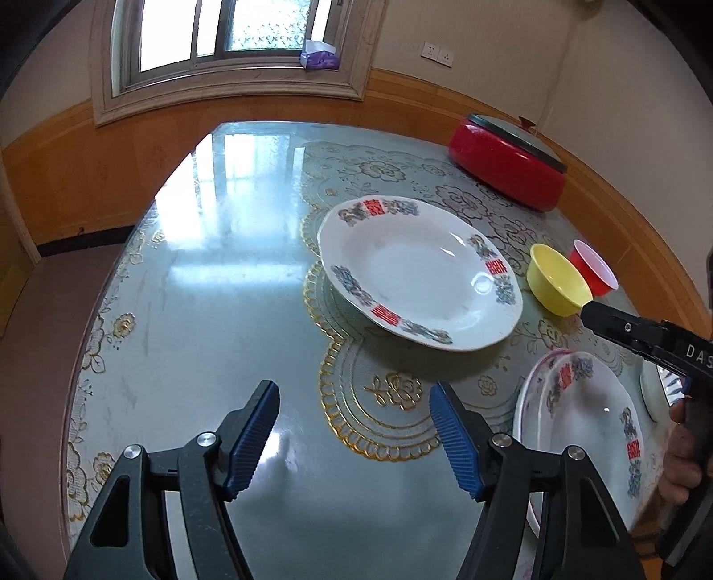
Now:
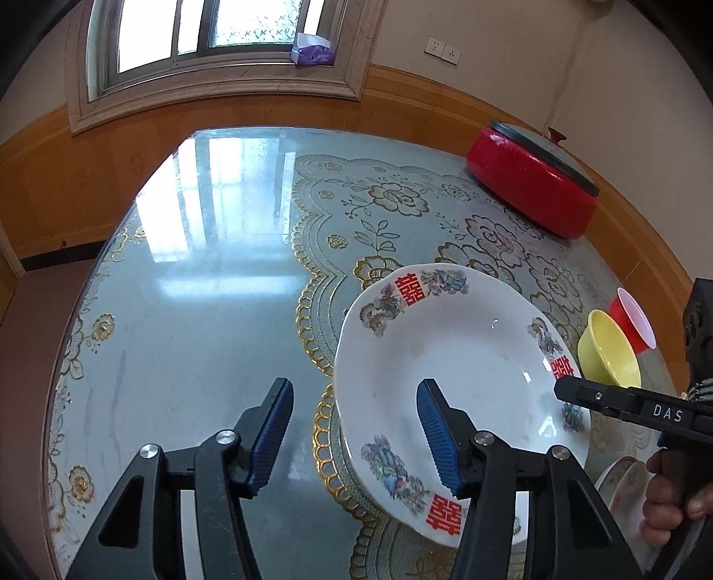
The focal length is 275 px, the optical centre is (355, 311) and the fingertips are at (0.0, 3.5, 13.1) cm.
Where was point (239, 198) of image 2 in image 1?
[251, 191]
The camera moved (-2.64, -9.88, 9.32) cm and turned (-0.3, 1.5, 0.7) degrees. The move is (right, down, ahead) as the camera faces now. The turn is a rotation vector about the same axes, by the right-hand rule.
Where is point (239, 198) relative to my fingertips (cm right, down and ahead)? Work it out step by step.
Same point in image 1: (251, 191)
Lens distortion: too large to triangulate
Depth by eye ≈ 28.0 cm
Right of the camera ≈ -13.5 cm
Down from the camera ≈ -13.1 cm
From the fingertips = (right, down, depth) − fingertips = (-13.5, -13.1, 28.0) − (0.0, 3.5, 13.1) = (-13.5, -16.6, 14.9) cm
Would closing now pinch that exact spot? no
